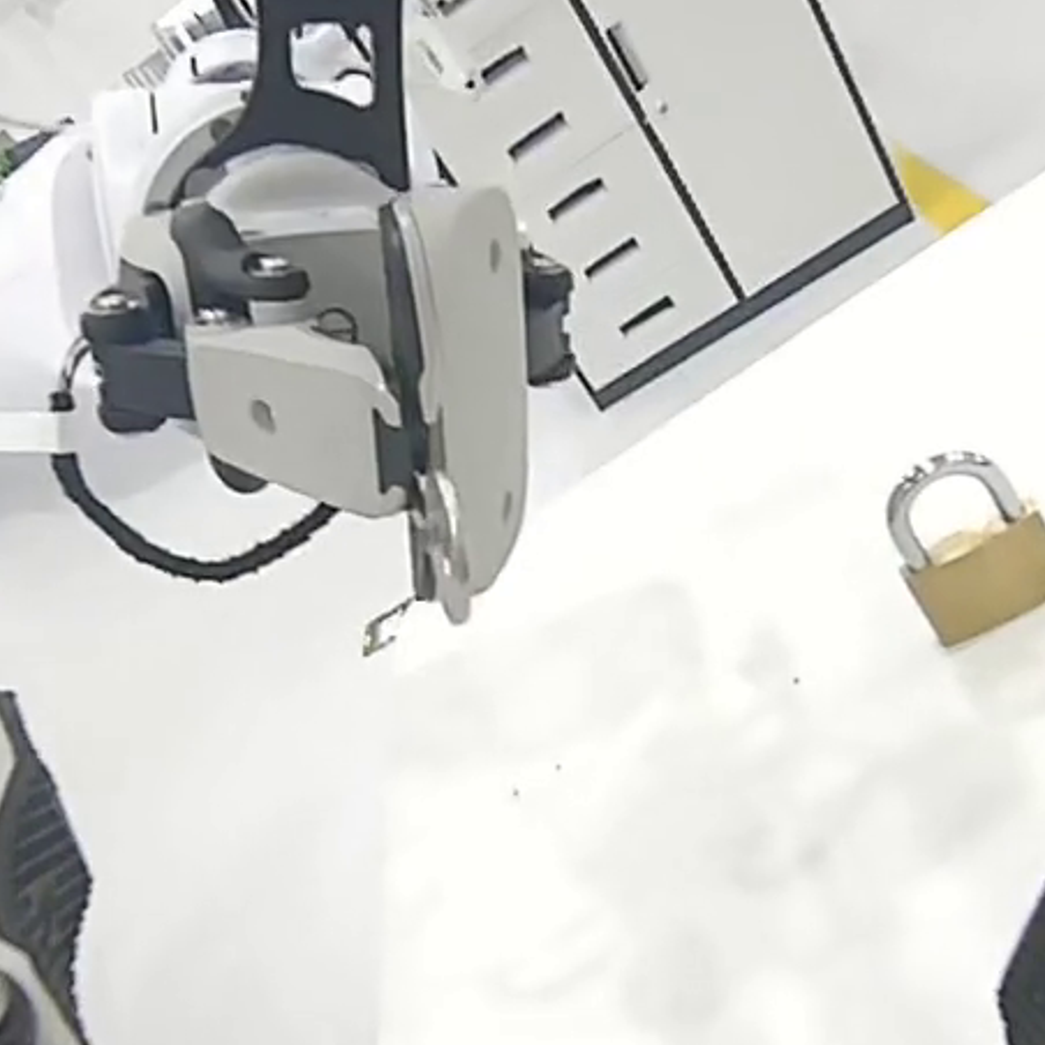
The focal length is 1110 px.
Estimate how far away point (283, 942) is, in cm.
173.5
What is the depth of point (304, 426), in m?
0.165
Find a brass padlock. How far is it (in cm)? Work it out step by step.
Pixel: (976, 579)
Opposite edges: (904, 573), (1033, 509)
Span in the image = sqrt((1033 - 904)^2 + (573 - 509)^2) = 144 px
True span ≈ 4.1 cm
Distance from the camera = focal length * true span / span in the image = 1110 * 4.1 / 144 = 31.6 cm
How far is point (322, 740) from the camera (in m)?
2.097
